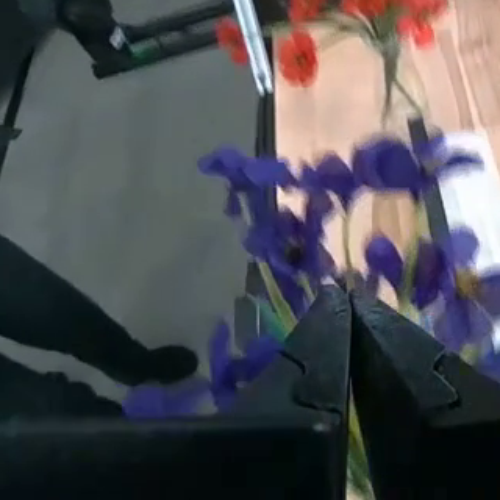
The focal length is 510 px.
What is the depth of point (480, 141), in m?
0.537
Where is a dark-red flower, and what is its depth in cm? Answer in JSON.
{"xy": [299, 52], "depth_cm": 34.7}
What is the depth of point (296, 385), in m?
0.064
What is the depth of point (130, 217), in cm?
167.1
